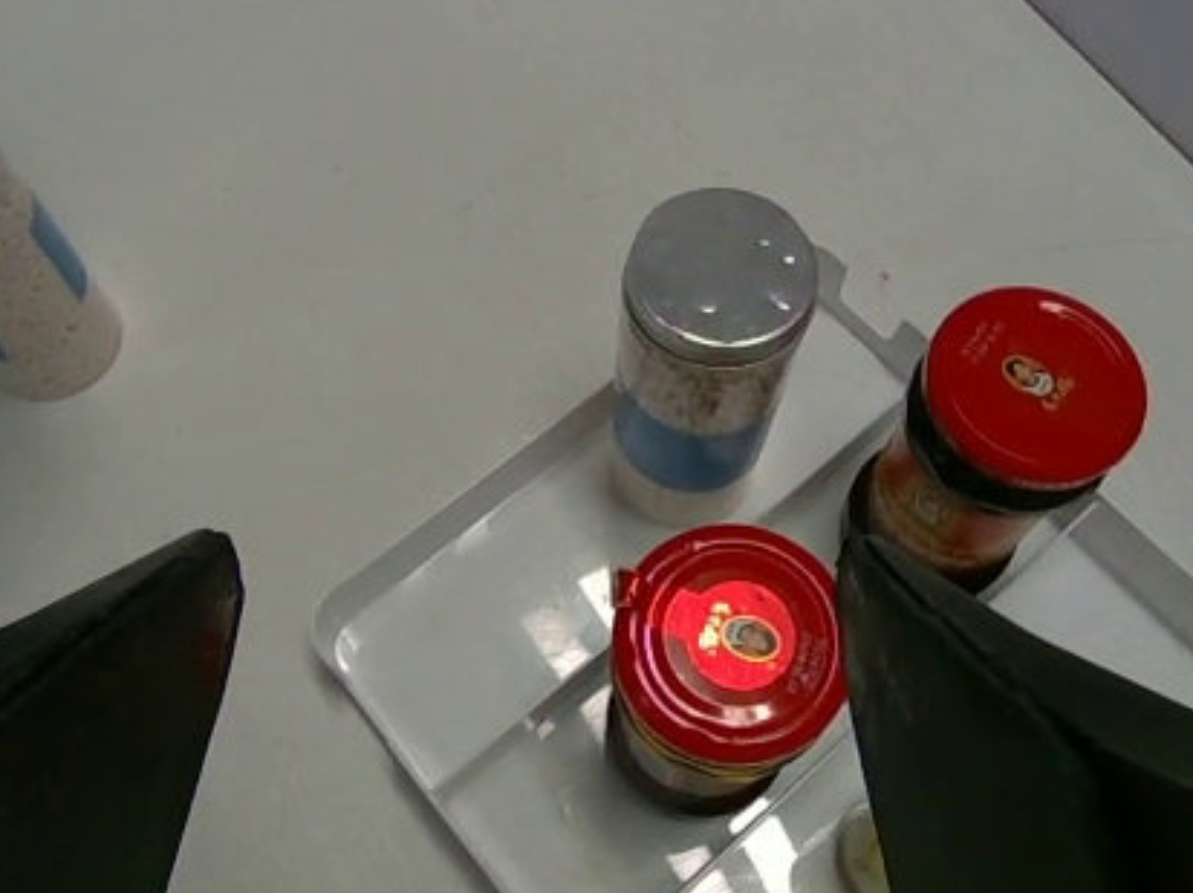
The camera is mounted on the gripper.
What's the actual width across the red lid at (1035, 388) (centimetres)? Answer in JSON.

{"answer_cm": 6.6}

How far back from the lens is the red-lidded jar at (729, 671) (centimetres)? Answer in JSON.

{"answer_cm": 30.0}

